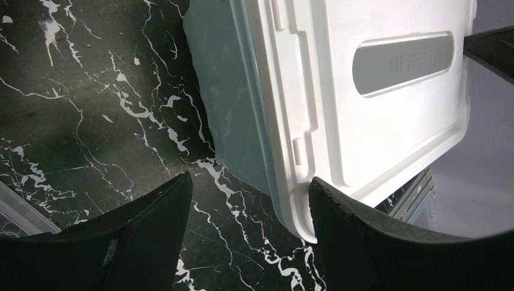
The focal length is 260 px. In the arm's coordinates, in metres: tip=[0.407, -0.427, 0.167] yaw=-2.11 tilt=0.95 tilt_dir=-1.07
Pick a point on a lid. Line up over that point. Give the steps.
Lid: at (363, 66)
Where the gripper would land: (168, 153)
Gap right in the picture ≈ 0.086 m
Gap up in the picture ≈ 0.070 m
Picture right, in the arm's axes = (cos(yaw), sin(yaw)) = (cos(-2.11), sin(-2.11)) = (-0.513, -0.858)
Picture up, in the arm's axes = (-sin(yaw), cos(yaw)) = (0.858, -0.513)
Move = gap right × picture right + gap up × picture up = 0.086 × (-0.513, -0.858) + 0.070 × (0.858, -0.513) = (0.016, -0.110) m
Goal = tip + move = (0.407, -0.427) + (0.016, -0.110) = (0.423, -0.537) m
Distance to move = √(0.016² + (-0.110)²) = 0.111 m
Lined up to begin with (within 0.02 m)? 0.111 ≥ 0.02, so no
